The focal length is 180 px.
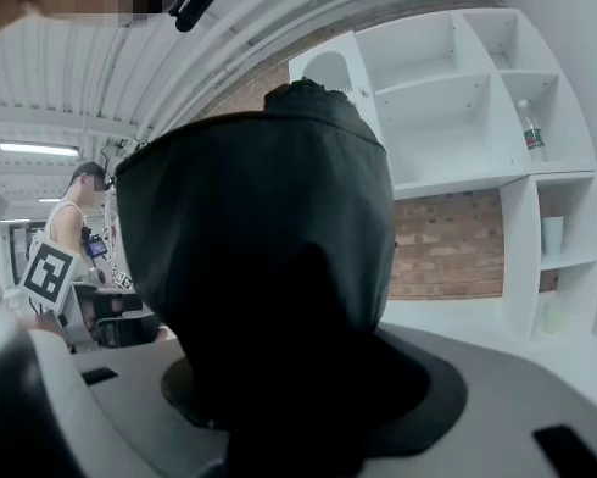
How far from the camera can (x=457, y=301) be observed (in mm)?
566

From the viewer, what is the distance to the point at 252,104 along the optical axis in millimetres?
1161

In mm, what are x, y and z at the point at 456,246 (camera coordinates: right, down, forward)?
(643, 37, 612)

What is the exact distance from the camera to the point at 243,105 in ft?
3.99

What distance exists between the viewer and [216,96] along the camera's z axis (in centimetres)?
142.3

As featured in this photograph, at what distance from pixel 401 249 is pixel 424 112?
1.853ft

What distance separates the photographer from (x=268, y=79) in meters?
1.07

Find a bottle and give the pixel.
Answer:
[534, 129]

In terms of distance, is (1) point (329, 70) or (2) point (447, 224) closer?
(1) point (329, 70)

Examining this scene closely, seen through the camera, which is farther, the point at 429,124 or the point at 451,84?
the point at 429,124

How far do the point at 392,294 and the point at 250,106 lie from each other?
59.74 inches

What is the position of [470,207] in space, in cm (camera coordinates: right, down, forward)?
(69.1, -12.2, 56.7)

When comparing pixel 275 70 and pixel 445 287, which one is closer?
pixel 445 287

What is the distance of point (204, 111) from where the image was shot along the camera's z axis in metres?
1.54

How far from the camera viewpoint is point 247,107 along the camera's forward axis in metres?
1.19

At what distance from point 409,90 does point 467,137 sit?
0.31m

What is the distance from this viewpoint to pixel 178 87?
1.19 meters

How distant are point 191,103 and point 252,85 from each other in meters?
0.73
